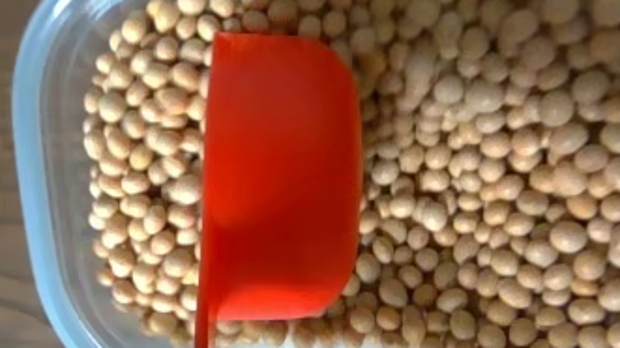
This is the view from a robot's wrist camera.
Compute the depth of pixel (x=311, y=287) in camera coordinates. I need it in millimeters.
104 millimeters.

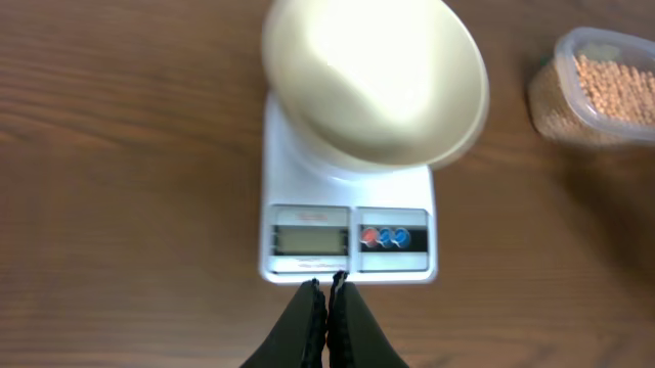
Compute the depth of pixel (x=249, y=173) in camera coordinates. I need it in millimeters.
303 millimeters.

